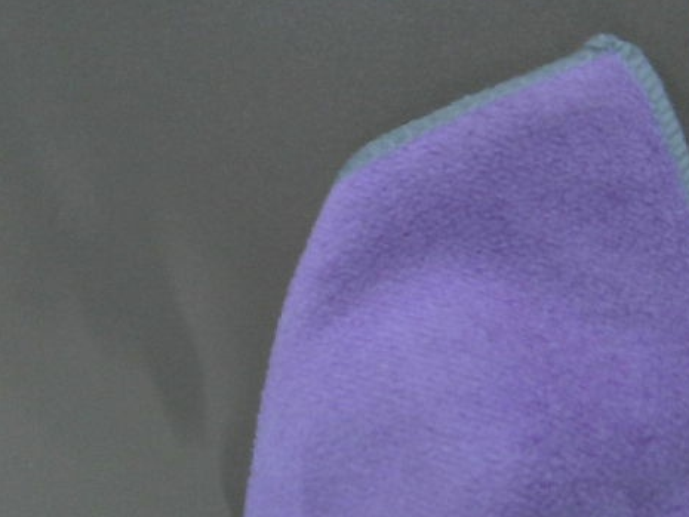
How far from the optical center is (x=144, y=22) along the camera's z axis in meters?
0.17

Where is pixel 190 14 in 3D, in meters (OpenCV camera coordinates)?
(-0.039, -0.062, 0.170)

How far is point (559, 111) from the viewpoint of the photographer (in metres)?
0.15

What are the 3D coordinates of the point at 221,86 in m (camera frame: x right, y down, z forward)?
(-0.031, -0.044, 0.172)

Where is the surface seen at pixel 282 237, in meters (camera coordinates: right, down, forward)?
(-0.016, -0.005, 0.176)

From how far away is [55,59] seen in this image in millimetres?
175

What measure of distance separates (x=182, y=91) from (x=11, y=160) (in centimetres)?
5.1

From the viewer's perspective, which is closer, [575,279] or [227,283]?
[575,279]

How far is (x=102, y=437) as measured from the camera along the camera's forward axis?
19.0 centimetres

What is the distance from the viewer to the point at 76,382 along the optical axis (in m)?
0.19

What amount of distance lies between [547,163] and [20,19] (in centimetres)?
13.8

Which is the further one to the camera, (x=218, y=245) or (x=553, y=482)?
(x=218, y=245)

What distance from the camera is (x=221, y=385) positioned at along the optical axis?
18.4cm

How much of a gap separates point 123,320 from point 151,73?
66mm

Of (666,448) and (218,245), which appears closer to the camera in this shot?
(666,448)

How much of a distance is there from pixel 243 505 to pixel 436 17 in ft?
0.45

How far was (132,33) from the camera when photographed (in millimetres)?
172

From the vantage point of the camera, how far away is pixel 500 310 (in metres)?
0.16

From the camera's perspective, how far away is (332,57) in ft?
0.55

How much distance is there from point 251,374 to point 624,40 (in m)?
0.12
